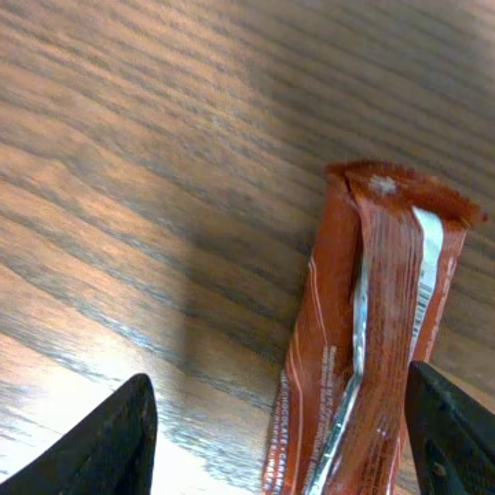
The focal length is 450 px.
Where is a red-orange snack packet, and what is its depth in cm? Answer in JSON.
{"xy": [398, 222], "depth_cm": 11.9}
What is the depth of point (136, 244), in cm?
13.1
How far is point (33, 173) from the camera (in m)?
0.130
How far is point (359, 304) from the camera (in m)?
0.122
